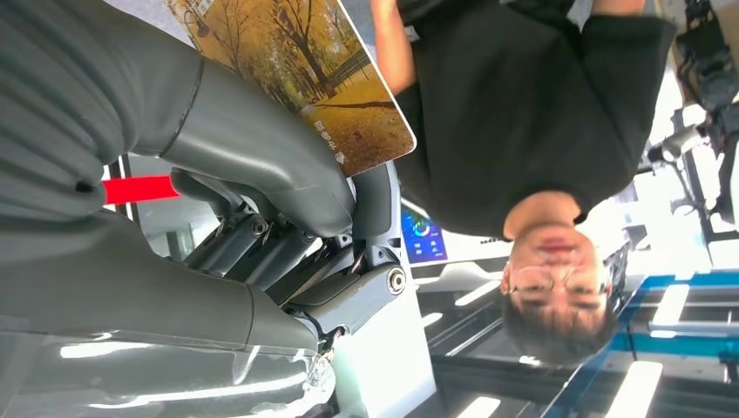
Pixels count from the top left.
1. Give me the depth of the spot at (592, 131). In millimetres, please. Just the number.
551
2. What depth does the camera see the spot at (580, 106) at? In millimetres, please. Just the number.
549
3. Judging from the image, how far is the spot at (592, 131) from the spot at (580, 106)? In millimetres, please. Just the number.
41
